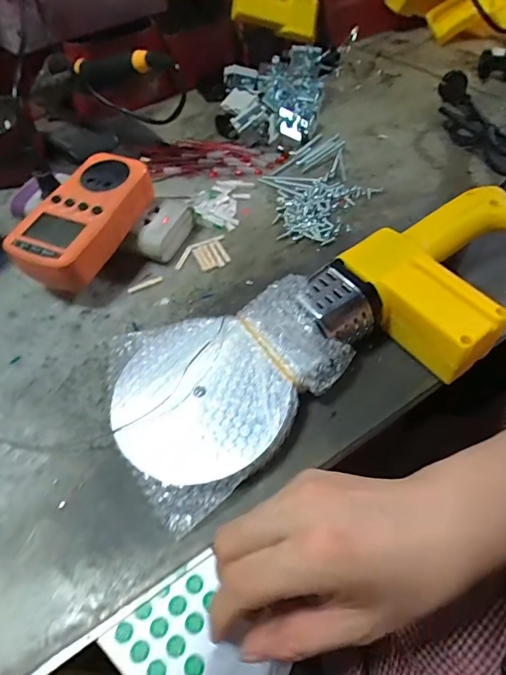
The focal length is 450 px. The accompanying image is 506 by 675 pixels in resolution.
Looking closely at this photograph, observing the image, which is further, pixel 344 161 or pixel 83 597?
pixel 344 161

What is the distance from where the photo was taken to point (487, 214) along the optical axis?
1.136ft

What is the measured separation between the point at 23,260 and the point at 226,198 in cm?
20.3

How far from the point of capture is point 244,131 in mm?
500

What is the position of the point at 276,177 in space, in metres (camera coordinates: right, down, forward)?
(0.025, -0.168, 0.475)

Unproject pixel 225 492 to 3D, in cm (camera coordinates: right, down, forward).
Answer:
(-1.6, 8.9, 26.1)

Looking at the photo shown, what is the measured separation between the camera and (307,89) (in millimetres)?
536

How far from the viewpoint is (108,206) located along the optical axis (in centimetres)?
35.6

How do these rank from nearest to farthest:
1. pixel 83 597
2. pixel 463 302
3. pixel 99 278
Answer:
pixel 83 597
pixel 463 302
pixel 99 278

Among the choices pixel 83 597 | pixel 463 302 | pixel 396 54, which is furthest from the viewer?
pixel 396 54

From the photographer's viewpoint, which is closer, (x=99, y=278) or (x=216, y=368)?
(x=216, y=368)

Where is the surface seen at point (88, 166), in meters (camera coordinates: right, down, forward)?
(-0.141, -0.146, 0.387)

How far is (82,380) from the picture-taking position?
0.329 metres

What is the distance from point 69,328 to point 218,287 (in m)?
0.124

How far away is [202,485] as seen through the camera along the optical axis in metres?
0.257

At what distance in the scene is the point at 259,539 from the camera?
201mm

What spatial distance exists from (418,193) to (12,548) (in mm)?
443

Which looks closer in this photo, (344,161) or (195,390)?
(195,390)

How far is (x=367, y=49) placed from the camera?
2.014 feet

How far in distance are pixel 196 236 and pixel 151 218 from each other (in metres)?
0.047

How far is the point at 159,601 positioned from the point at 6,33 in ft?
1.818

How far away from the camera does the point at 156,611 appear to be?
238 mm

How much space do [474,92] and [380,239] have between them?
0.391 metres
